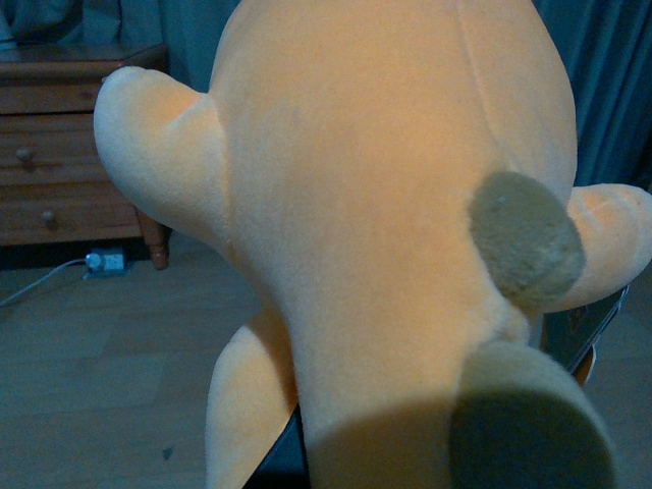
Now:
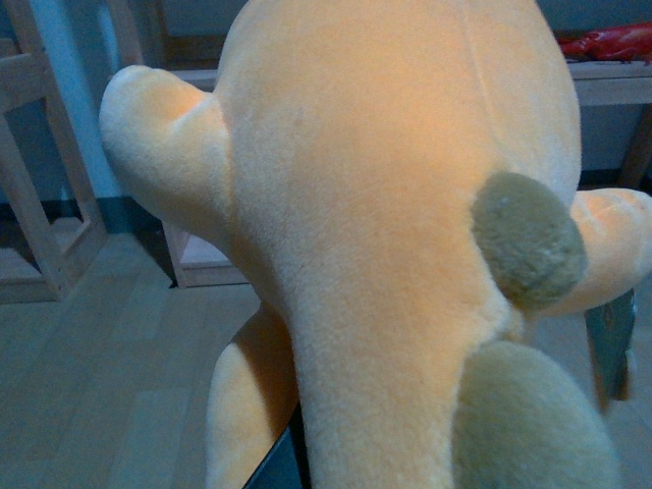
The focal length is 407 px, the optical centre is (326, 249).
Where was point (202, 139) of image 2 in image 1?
[201, 141]
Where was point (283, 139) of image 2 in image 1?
[281, 142]
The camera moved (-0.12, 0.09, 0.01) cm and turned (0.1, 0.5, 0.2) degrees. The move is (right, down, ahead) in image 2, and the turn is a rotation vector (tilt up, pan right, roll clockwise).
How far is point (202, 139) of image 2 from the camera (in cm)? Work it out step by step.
Match in image 1: (201, 141)
Lens distortion: small
Without the rotation = (201, 141) rotated by (-0.1, -0.5, -0.2) degrees = (197, 142)
Shift in x = 197 - 202 = -5 px, too small to triangulate
Depth ≈ 9.6 cm
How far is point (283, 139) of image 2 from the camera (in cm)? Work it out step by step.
Match in image 1: (281, 142)
Lens distortion: small
Without the rotation = (281, 142) rotated by (-0.1, -0.5, -0.2) degrees = (277, 143)
Shift in x = 277 - 283 = -6 px, too small to triangulate
Depth ≈ 8.1 cm
